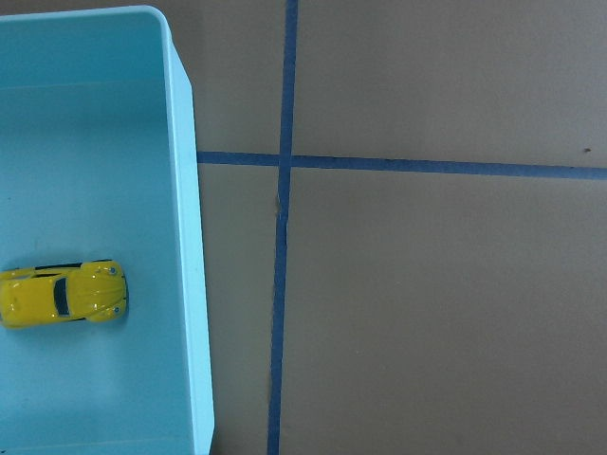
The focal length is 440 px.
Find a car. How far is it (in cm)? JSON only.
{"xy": [62, 293], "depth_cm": 33.5}
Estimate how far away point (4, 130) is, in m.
0.36
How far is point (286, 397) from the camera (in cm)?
37.8
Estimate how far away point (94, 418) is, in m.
0.37
